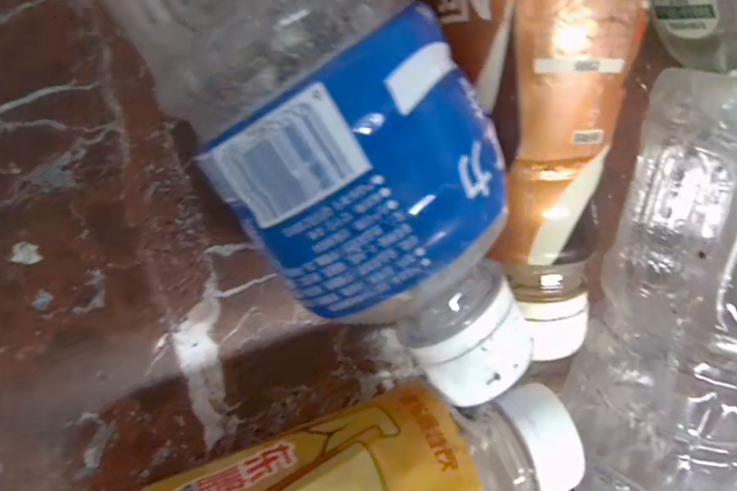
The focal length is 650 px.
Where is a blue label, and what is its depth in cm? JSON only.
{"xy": [356, 174], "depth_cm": 13.0}
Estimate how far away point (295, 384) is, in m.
0.191
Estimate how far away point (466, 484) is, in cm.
15.4
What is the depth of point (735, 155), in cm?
17.6
